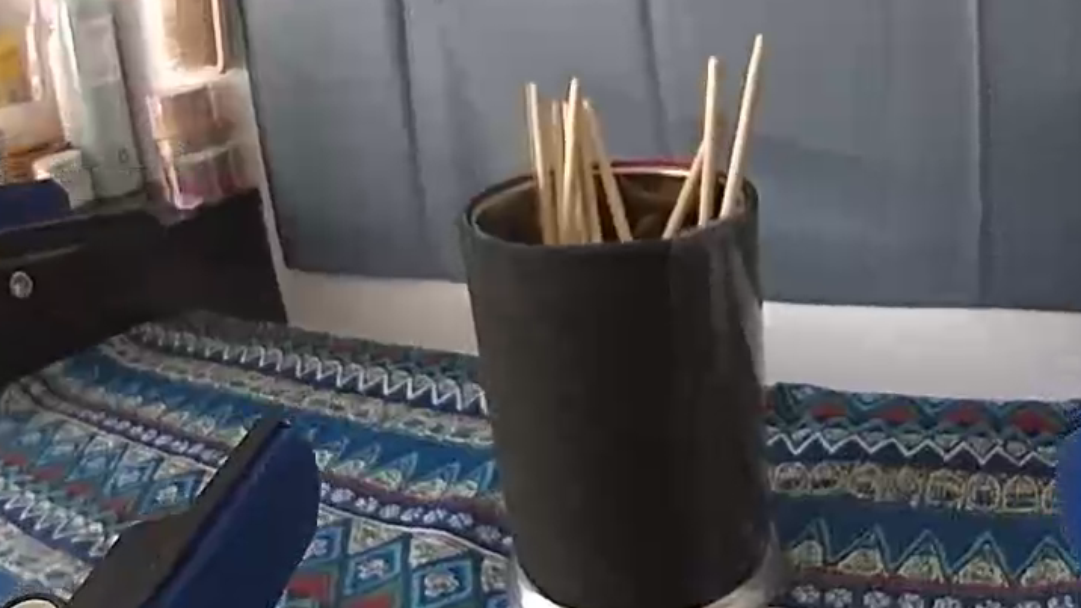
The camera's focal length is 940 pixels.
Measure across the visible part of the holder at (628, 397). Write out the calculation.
Real size: about 9.6 cm
Opposite edges: (493, 424), (762, 394)
Size in pixels = sqrt((762 - 493)^2 + (424 - 394)^2) = 271 px
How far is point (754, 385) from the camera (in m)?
0.33
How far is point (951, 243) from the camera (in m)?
0.55
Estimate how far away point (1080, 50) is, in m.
0.49
